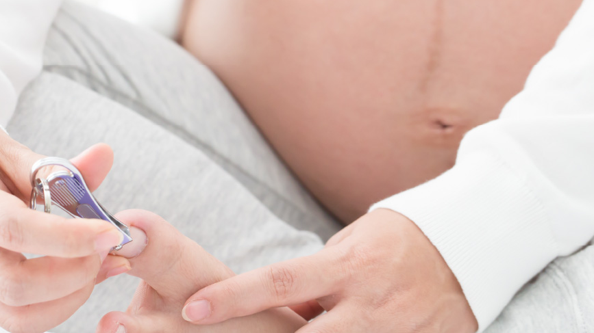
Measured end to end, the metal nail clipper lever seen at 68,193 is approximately 5.8 centimeters.
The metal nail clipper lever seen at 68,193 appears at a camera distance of 39.0 centimeters.
